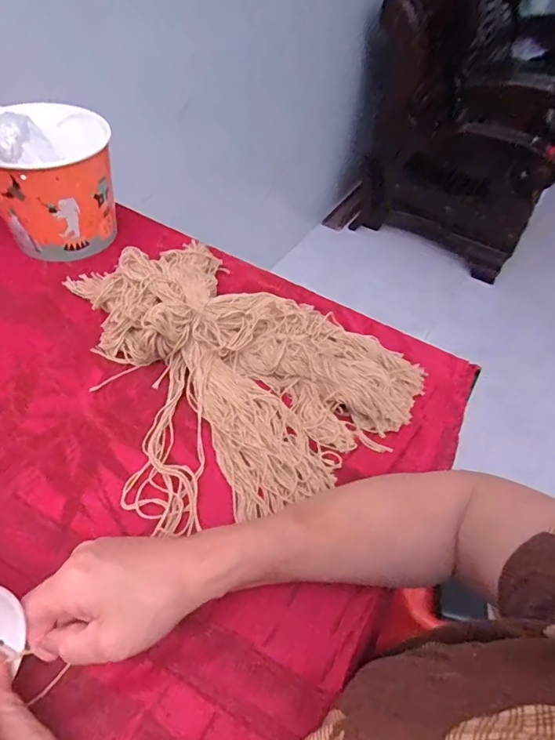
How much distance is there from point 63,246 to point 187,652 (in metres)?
0.488

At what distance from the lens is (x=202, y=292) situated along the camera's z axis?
1.668 ft

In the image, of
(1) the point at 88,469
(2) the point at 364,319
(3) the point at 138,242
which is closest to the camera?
(1) the point at 88,469

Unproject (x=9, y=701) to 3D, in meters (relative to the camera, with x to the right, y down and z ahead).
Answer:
(-0.154, 0.191, 0.259)

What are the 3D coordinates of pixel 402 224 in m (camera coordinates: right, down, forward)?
(0.557, -0.647, 2.006)

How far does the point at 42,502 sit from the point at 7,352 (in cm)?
18.8

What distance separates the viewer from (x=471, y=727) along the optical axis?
0.201 meters

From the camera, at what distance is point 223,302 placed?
1.650ft

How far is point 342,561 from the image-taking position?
319 mm

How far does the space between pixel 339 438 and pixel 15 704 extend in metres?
0.305

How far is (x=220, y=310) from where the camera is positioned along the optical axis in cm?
49.7

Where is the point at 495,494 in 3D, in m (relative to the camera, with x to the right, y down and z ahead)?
(0.156, 0.089, 0.323)

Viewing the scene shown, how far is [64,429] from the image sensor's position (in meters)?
0.429

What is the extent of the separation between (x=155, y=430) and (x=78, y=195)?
12.15 inches

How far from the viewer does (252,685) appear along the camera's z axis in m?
0.311

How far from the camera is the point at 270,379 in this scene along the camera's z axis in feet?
1.574

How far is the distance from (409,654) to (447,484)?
11.9 cm

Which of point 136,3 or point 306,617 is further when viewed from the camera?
point 136,3

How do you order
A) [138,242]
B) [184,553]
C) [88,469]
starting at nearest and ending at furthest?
[184,553]
[88,469]
[138,242]

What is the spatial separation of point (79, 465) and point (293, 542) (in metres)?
0.213

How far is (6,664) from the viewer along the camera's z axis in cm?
28.1

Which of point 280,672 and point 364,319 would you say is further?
point 364,319

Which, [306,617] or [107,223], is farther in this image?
[107,223]
